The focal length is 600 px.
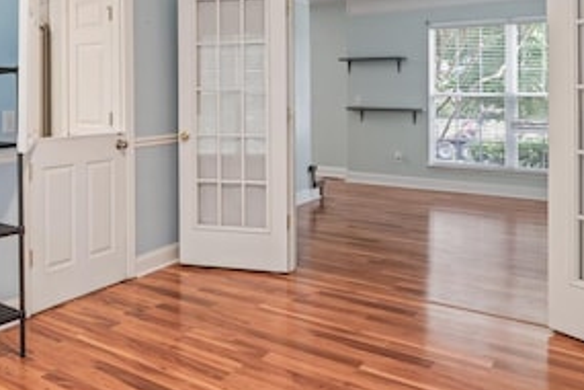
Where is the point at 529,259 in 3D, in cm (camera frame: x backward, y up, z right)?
(-516, -44, 170)

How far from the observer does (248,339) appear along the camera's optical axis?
327 cm

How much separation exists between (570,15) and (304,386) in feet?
7.42

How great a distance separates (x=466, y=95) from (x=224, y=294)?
5494 millimetres

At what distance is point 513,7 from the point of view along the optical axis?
7.86m

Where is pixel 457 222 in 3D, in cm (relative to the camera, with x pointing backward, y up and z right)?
(-647, -22, 152)

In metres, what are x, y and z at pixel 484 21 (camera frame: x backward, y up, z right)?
(-7.99, 2.19, 2.31)

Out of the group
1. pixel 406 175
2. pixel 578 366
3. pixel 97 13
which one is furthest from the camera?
pixel 406 175

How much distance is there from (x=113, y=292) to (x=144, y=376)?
1163 mm

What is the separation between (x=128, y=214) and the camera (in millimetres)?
4021

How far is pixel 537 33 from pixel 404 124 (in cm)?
188

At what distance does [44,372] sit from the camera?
2.72 metres

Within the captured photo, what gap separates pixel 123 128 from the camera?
3925 mm

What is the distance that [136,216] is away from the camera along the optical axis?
413 centimetres

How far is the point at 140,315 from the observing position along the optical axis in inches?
137

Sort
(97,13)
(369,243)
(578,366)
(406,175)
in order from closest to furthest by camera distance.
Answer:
(578,366) → (97,13) → (369,243) → (406,175)

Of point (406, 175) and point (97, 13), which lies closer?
point (97, 13)

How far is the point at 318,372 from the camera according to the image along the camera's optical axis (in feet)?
9.73

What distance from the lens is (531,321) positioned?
150 inches

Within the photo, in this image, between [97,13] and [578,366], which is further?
[97,13]

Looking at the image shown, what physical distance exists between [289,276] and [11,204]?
2029 millimetres

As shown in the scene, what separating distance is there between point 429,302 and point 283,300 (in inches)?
34.0

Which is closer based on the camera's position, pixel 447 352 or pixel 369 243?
pixel 447 352
